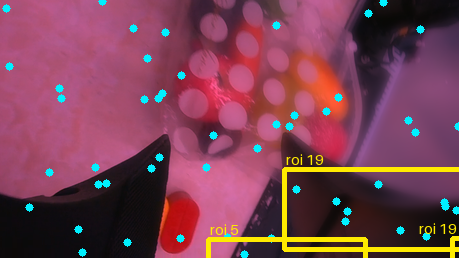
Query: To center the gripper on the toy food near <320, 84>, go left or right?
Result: right
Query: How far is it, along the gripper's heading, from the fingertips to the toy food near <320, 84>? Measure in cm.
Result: 15.5
